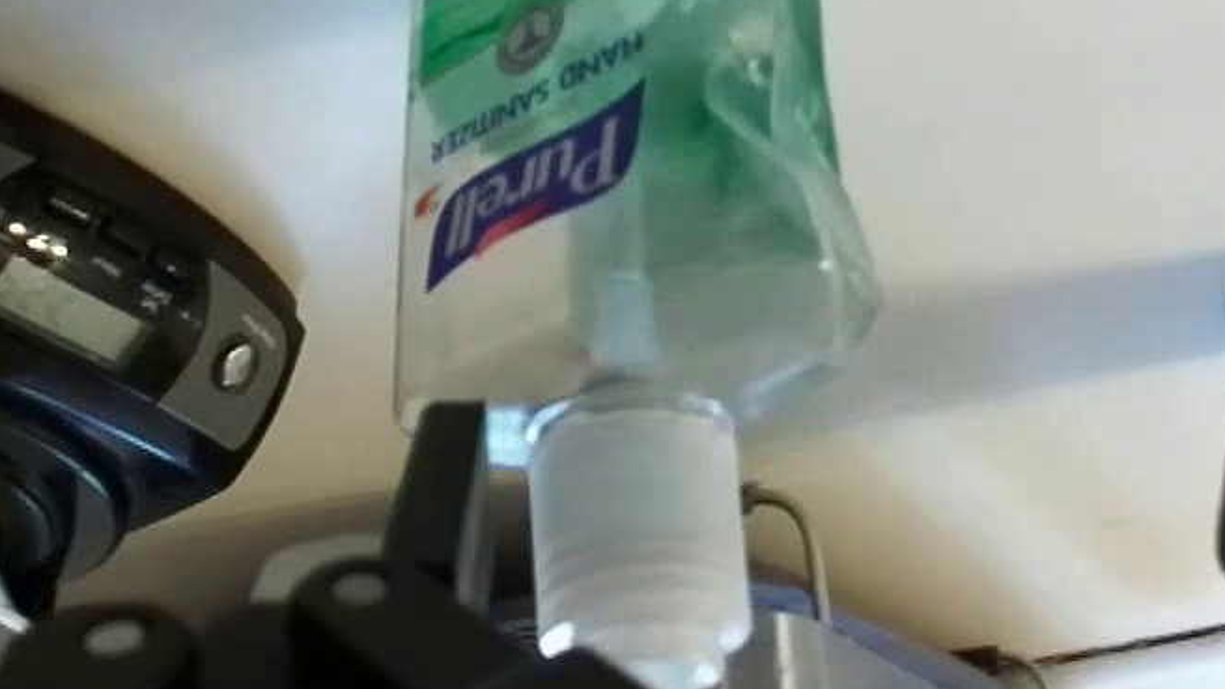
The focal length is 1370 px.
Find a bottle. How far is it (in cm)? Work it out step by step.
Pixel: (639, 273)
Edge pixels: (406, 216), (863, 239)
Size in pixels = sqrt((863 - 406)^2 + (239 - 216)^2) = 458 px
Actual size: about 6.4 cm
Distance from the camera = focal length * actual size / size in pixels = 1370 * 6.4 / 458 = 19.1 cm
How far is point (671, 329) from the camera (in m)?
0.177
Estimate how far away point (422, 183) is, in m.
0.198
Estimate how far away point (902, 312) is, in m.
0.378
